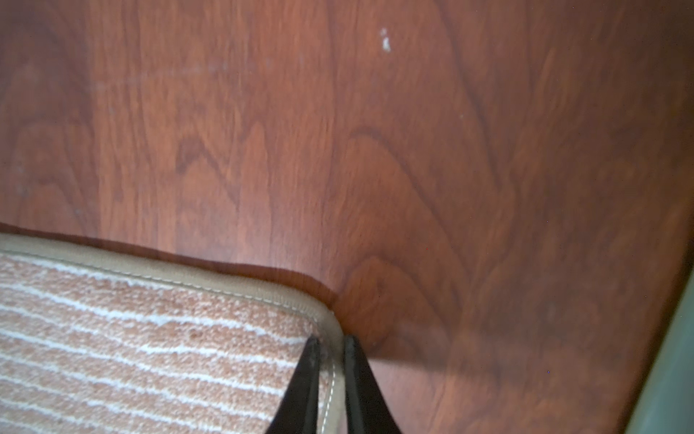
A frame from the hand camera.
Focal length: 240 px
Q: Measure the straight-line distance from pixel x=456, y=371 to pixel x=414, y=176. [inches] A rough figure will do.
A: roughly 3 inches
Q: So how far is pixel x=222, y=127 from pixel x=364, y=394? [inches] A rough figure will do.
A: roughly 4 inches
Q: how far away is pixel x=222, y=127 from the camera in this shot
[inches] A rough figure will do.
A: roughly 3 inches
Q: Pixel x=364, y=394 or pixel x=456, y=371: which one is nearer the camera?
A: pixel x=364, y=394
Q: Estimate depth: pixel x=102, y=322. [inches] A rough figure will do.
A: roughly 4 inches
Q: Give me the depth of pixel x=414, y=176. [inches] A rough figure will do.
A: roughly 3 inches
Q: Depth of pixel x=588, y=298 from the viewer? [inches] A rough figure will do.
A: roughly 3 inches
